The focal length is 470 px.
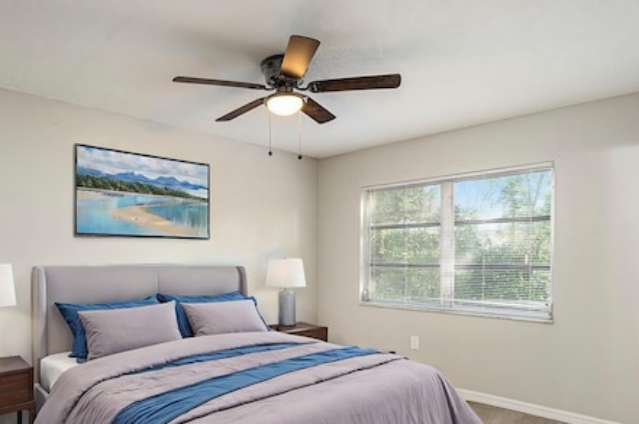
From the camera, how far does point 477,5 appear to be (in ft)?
7.92

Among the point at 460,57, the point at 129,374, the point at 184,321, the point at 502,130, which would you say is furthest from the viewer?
the point at 502,130

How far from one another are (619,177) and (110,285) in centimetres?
397

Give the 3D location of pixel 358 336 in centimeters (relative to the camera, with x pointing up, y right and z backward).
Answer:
(-140, 42, -520)

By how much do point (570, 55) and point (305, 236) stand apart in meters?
3.21

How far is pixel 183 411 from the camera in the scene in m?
1.92

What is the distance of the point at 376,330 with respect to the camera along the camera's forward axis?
5.06 meters

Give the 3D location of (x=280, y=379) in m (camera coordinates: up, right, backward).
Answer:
(-0.90, -0.21, -2.41)

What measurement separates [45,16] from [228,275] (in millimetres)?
2717

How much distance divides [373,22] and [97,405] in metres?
2.38

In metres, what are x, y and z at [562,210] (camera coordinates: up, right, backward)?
(-0.01, 1.94, -4.02)

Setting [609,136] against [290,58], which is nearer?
[290,58]

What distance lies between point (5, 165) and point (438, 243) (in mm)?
3838

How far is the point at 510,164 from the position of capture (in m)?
4.30

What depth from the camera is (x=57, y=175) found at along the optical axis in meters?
3.45

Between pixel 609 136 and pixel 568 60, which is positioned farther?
pixel 609 136

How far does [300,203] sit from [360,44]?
2.89 meters

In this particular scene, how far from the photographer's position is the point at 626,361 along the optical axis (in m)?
3.63

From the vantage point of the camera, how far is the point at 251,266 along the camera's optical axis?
4.85m

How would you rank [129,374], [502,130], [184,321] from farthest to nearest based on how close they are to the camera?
[502,130], [184,321], [129,374]

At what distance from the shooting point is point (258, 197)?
196 inches

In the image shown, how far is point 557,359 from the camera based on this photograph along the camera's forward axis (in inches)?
155
